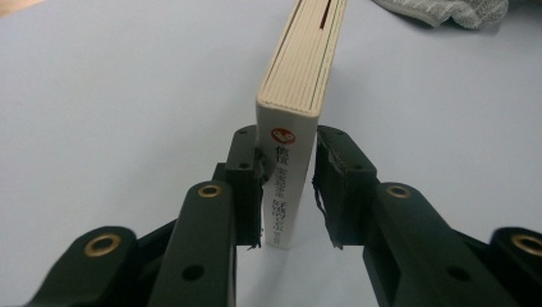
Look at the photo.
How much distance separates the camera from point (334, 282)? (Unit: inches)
6.4in
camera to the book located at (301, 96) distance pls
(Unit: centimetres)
7.7cm
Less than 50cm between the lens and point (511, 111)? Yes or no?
Yes
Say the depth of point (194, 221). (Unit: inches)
2.5in
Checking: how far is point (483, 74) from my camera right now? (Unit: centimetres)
26.0cm
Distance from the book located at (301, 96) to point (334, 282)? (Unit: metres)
0.130m
